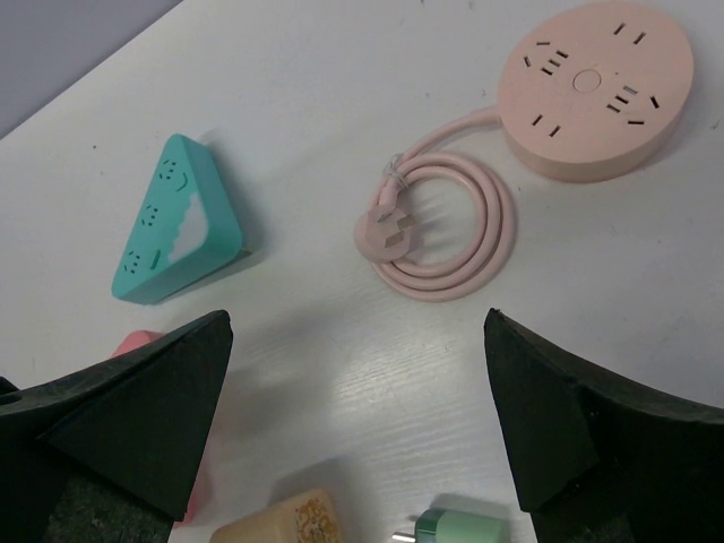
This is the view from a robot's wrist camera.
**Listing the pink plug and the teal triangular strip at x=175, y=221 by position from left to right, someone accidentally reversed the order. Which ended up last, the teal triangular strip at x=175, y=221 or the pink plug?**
The teal triangular strip

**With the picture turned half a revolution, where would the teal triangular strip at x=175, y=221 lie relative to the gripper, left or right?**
Right

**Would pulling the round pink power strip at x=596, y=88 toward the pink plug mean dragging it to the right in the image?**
No

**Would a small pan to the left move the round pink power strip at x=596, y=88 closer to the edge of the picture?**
Yes

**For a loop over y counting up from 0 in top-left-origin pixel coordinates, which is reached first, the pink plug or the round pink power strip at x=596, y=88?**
The round pink power strip

